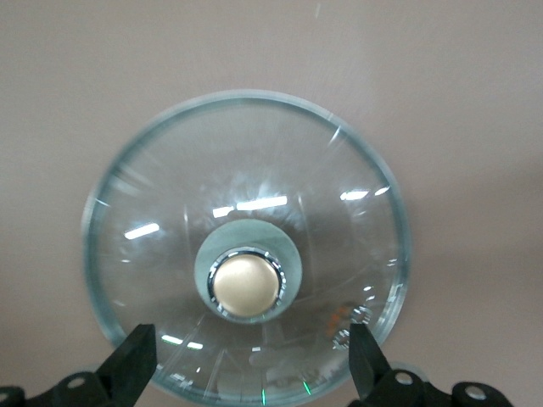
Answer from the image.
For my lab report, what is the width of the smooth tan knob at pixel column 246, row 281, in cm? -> 3.8 cm
